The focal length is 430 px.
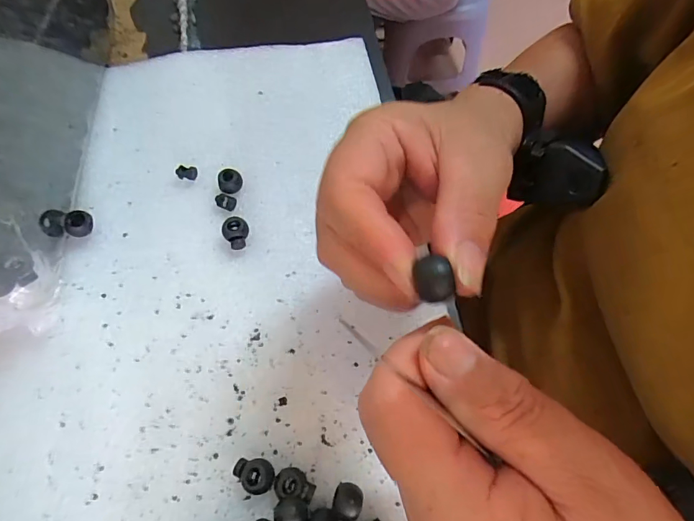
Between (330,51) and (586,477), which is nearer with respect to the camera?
(586,477)

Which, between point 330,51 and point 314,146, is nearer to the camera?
point 314,146

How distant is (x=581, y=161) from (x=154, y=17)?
345 mm

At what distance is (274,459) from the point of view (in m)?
0.217

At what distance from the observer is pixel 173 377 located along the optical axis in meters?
0.231

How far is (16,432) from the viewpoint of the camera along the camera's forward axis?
0.713 ft

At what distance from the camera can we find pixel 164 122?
0.296 meters

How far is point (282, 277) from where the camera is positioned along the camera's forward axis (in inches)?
10.04

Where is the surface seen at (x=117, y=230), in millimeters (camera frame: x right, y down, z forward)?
(-143, -19, 264)

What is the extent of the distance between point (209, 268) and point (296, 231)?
5.7 cm

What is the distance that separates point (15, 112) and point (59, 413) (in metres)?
0.163

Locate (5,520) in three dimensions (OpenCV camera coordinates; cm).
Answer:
(-16.2, 12.3, 20.3)

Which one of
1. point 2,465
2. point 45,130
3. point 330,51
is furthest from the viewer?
point 330,51

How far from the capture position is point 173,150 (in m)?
0.287

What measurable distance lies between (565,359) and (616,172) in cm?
9.8

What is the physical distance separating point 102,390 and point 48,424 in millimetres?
29

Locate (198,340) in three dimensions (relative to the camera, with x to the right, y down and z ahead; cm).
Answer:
(-8.3, 4.5, 23.9)

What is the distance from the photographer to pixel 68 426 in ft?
0.720

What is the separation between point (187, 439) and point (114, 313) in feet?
0.275

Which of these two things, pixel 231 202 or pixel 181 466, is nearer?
pixel 181 466

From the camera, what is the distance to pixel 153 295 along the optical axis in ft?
0.815

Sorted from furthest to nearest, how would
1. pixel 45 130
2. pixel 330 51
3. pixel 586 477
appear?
pixel 330 51 → pixel 45 130 → pixel 586 477

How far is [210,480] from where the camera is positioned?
21.2 centimetres
